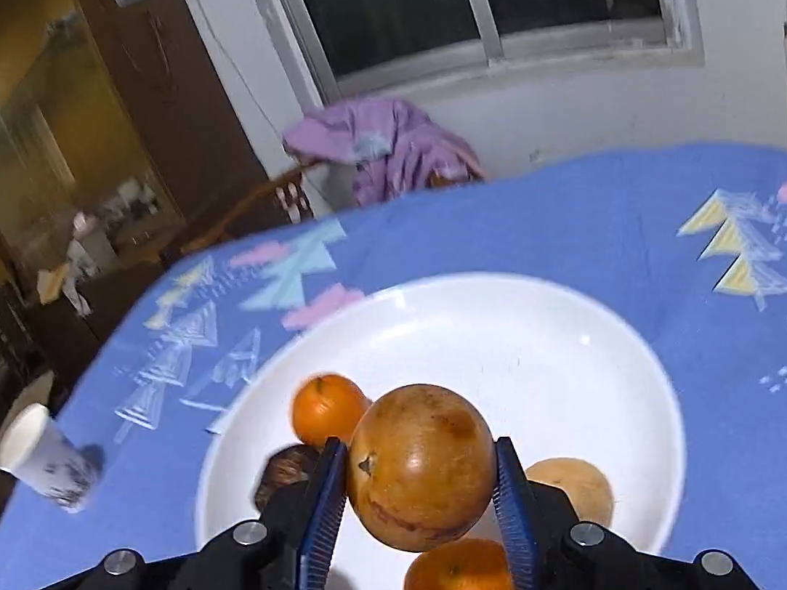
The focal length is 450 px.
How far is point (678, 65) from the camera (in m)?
0.884
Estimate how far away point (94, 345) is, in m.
1.264
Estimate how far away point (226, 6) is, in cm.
97.3
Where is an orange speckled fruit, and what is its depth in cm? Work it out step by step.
Position in the image: (331, 406)
Edges: (307, 444), (345, 377)
Span in pixels = √((345 − 307)² + (444 − 377)²) = 77 px
Physical span ≈ 4.3 cm
Depth = focal length × physical span ÷ span in pixels = 450 × 4.3 ÷ 77 = 25.1 cm
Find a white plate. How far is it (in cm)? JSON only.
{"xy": [557, 373], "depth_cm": 24.8}
